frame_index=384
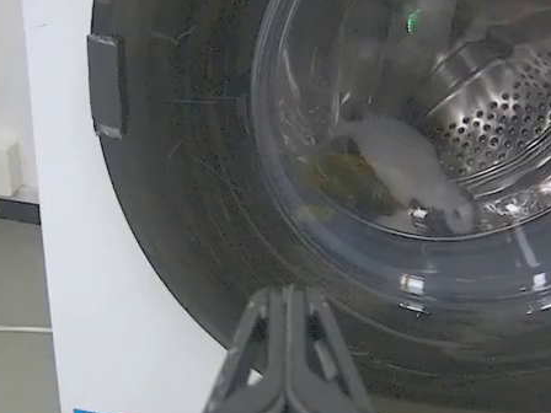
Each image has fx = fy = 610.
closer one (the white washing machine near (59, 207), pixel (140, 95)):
pixel (140, 95)
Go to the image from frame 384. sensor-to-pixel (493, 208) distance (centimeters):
45.1
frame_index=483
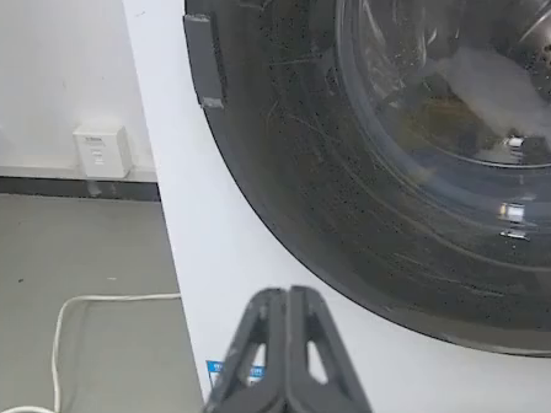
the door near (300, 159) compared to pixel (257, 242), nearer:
door near (300, 159)
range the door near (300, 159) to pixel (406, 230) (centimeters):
9.8
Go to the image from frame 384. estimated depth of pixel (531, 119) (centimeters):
42.5
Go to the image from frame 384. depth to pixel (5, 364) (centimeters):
80.4
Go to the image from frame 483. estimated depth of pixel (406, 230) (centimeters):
46.1
